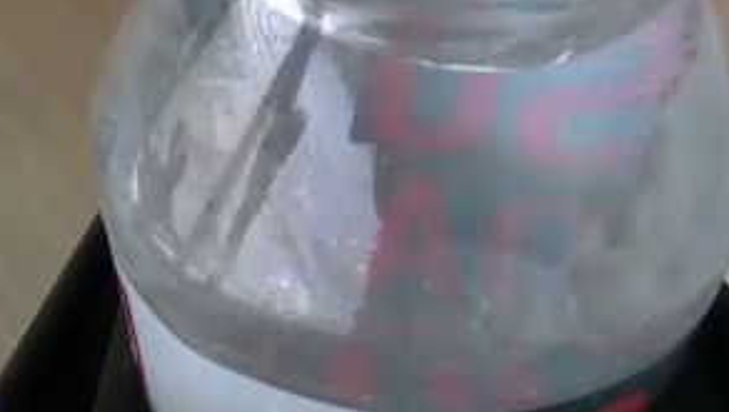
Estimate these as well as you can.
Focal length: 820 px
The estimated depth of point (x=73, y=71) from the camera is 41.7cm.
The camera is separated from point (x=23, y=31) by 43.2cm.
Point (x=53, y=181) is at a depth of 37.7cm.
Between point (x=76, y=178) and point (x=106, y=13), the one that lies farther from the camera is point (x=106, y=13).
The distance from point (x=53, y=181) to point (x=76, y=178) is 1.1cm.
